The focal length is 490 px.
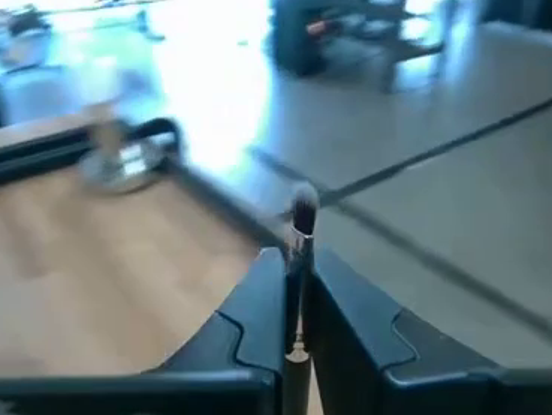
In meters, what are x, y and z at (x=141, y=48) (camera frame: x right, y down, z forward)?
(-1.126, -1.326, 3.975)

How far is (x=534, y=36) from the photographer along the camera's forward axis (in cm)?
438.7

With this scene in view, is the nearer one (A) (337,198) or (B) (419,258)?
(B) (419,258)

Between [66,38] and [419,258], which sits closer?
[419,258]

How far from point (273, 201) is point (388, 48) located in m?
1.740

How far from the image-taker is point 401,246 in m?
1.890

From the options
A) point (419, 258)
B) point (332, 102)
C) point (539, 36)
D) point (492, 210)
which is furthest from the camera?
point (539, 36)

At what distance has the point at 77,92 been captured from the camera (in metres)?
3.039

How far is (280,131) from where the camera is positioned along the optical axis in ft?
8.973

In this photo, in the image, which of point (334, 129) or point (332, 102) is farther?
point (332, 102)

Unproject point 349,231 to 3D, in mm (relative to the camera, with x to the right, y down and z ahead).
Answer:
(291, 94, 1964)

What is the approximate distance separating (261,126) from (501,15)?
2.981 meters

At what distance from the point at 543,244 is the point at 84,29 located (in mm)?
3812

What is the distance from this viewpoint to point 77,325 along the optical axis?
1.343 feet

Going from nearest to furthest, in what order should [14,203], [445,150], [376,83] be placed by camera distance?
[14,203] → [445,150] → [376,83]

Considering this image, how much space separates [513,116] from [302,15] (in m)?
1.514

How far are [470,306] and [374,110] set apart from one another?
1.658 metres

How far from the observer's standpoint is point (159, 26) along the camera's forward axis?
443.6 cm

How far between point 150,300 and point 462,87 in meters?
3.375

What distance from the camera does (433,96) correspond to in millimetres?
3223

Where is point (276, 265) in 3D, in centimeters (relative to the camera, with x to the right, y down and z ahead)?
(0.0, 1.1, 9.5)

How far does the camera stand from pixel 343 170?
2.372 metres

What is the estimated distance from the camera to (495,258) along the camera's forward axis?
1.846 meters
